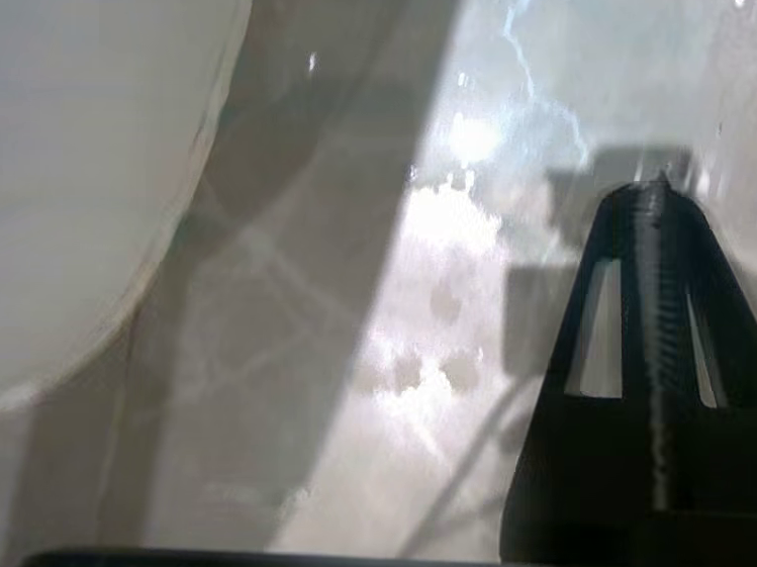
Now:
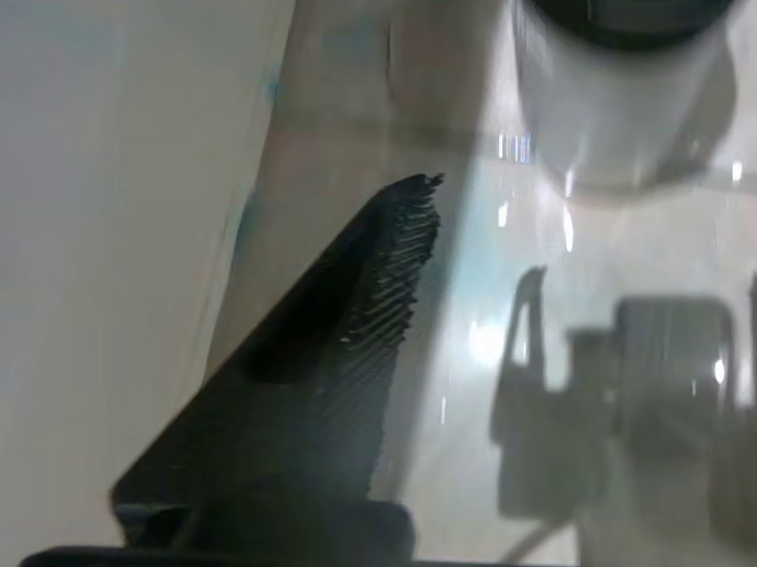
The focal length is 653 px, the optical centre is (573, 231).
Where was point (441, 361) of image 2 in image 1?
[462, 32]
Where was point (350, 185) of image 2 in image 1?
out of view
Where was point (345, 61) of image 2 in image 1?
out of view
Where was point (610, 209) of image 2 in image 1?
out of view
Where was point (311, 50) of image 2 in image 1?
out of view
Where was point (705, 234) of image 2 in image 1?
out of view
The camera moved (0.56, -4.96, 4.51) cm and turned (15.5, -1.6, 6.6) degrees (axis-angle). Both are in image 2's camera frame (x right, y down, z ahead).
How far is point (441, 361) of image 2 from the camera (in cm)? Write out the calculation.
Match in image 1: (462, 32)
Lens distortion: small
Without the rotation = (462, 32) rotated by (-15.5, 1.6, -6.6) degrees = (474, 227)
Disparity in y = 227 - 361 = -134 px
Pixels from centre = 227 - 231 = -4 px
Depth = (focal length * move down - pixels from centre * move ahead) / disparity = (653 * (-4.96) - (-4) * 4.51) / (-134) = (-3238.88 - (-18.04)) / (-134) = -3220.84 / (-134) = 24.0 cm
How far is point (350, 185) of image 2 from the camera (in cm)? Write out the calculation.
Match in image 1: out of view, so can't triangulate
Depth ~ 25.2 cm
